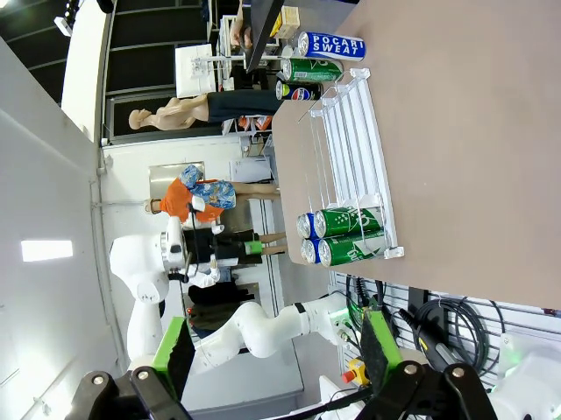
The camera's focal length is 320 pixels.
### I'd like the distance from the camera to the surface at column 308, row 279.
3698 millimeters.

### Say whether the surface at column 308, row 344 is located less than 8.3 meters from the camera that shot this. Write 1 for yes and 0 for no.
1

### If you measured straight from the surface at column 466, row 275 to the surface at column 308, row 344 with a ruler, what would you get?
4224 millimeters.

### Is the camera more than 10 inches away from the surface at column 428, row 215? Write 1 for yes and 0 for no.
1

